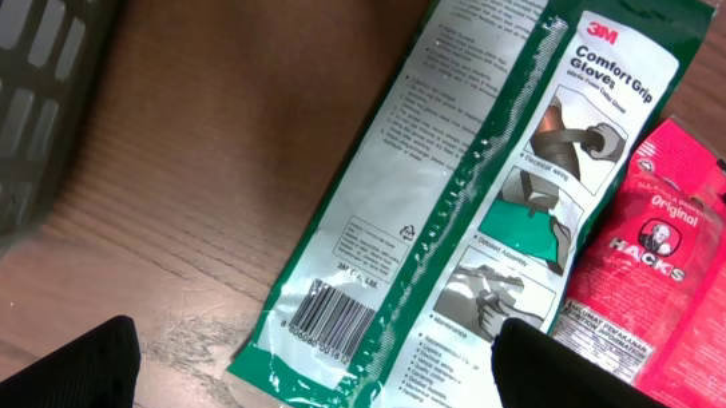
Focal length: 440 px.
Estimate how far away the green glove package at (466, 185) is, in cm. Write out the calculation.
Real span ≈ 12.5 cm
Endpoints: (366, 130), (578, 247)
Span in the image = sqrt((578 - 366)^2 + (247 - 130)^2) = 242 px
Distance = focal length * real span / span in the image = 440 * 12.5 / 242 = 22.7 cm
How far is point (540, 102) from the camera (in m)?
0.22
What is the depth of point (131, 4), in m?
0.23
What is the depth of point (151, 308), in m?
0.23
